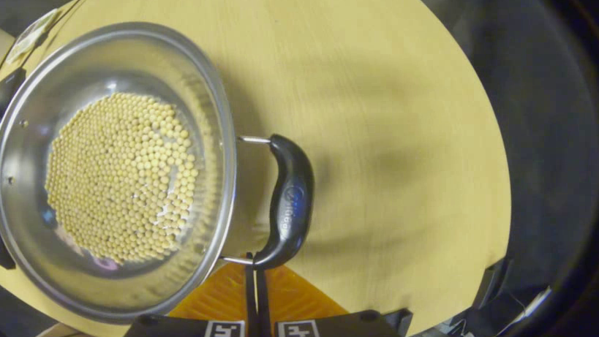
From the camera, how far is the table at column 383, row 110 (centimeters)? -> Approximately 19.7 cm
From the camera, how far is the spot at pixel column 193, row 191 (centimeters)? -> Approximately 16.8 cm
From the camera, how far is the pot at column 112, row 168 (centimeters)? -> Approximately 16.3 cm
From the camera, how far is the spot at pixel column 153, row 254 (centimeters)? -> Approximately 15.6 cm
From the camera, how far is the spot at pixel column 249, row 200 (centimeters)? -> Approximately 17.3 cm
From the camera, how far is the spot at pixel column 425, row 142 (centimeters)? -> Approximately 19.6 cm
